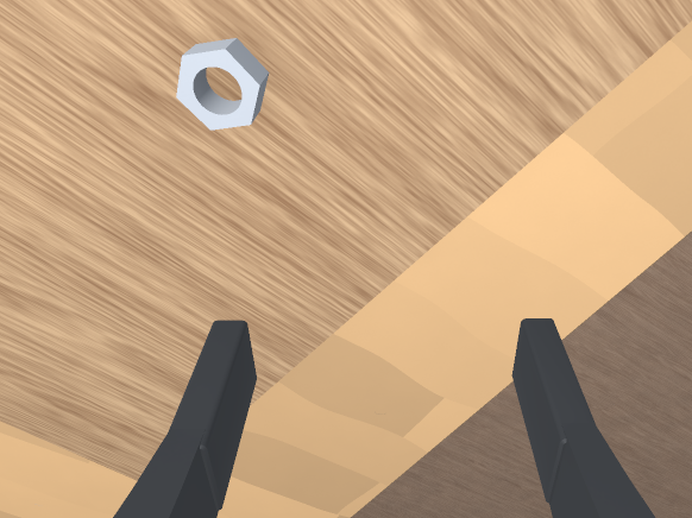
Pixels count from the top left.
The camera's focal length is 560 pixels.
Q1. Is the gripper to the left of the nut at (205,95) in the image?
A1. no

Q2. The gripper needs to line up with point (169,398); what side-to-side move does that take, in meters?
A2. 0.121 meters left

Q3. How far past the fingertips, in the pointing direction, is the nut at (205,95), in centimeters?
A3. 9.8 centimeters

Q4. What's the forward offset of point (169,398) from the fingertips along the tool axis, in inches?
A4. 4.8 inches

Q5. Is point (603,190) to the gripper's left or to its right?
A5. right

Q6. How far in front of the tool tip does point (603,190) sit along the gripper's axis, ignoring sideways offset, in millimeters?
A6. 98 millimeters

